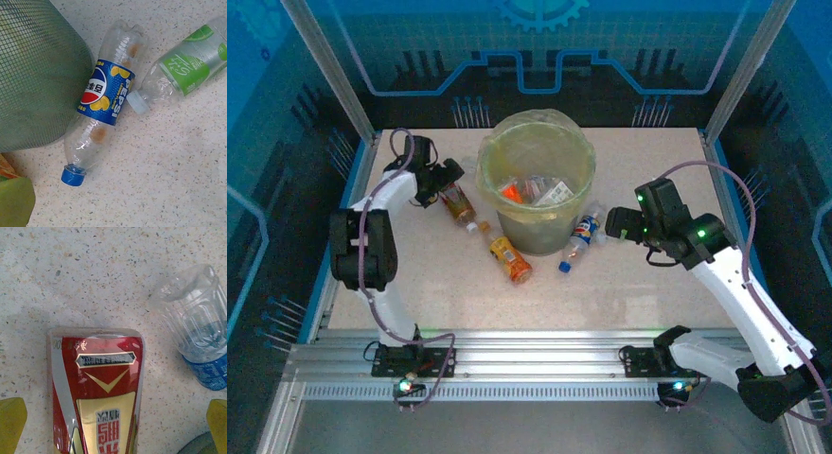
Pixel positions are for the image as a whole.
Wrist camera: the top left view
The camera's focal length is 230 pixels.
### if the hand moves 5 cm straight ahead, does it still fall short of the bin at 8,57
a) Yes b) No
a

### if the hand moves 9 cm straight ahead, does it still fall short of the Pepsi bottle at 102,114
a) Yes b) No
a

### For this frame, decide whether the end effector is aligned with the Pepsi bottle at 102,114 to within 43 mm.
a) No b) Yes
a

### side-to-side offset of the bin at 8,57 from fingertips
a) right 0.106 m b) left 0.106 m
b

